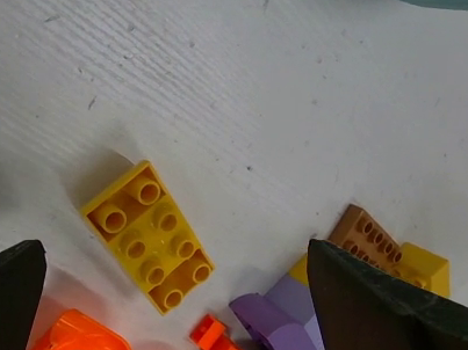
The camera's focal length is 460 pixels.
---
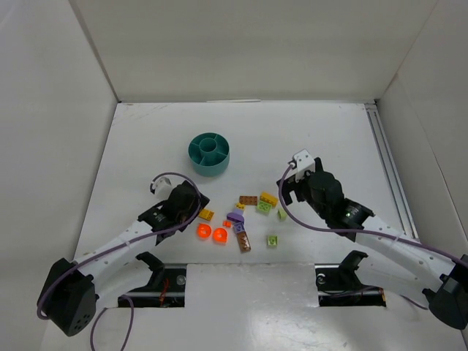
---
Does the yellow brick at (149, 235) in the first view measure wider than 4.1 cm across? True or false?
False.

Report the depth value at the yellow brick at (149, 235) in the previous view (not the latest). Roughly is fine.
18 cm, roughly.

